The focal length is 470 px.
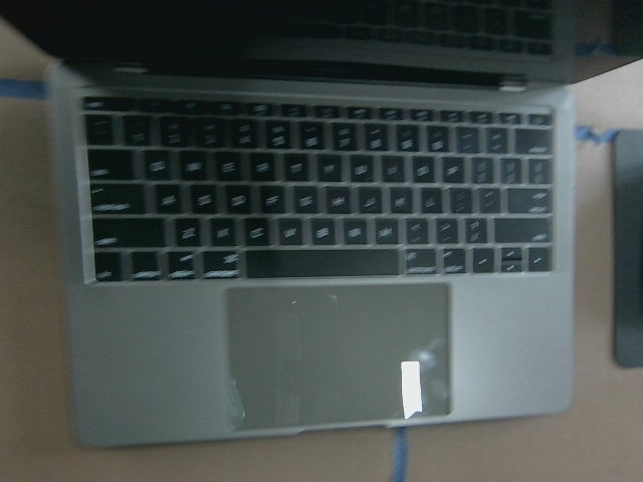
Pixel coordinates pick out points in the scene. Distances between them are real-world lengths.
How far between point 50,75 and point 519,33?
0.246 meters

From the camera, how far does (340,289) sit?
28.2 cm

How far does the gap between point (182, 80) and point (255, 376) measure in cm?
17.4

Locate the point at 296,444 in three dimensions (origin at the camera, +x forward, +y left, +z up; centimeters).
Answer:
(28.7, 1.5, -12.3)

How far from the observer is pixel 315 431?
28.5 centimetres

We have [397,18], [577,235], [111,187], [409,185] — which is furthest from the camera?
[577,235]

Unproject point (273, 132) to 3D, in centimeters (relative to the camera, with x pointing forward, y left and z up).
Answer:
(27.1, 2.8, 6.5)

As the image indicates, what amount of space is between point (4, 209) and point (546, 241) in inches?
12.62

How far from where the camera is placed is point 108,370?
26.3 cm

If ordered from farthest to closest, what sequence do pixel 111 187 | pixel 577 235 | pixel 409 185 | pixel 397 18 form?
pixel 577 235
pixel 409 185
pixel 111 187
pixel 397 18

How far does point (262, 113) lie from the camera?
269mm

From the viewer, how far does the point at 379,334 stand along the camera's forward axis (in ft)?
0.944

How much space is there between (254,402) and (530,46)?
0.251m

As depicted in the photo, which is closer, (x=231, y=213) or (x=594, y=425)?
(x=231, y=213)

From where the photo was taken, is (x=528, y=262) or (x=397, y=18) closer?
(x=397, y=18)

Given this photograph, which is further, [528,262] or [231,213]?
[528,262]

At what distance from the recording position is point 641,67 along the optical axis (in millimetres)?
311

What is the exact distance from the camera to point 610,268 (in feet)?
1.036

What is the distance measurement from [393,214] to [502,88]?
0.342 feet

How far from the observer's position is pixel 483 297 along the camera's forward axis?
0.973 feet

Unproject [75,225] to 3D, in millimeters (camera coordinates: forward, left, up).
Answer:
(256, 135, 10)

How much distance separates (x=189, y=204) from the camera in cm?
26.5

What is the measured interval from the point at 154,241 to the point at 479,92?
0.214 meters
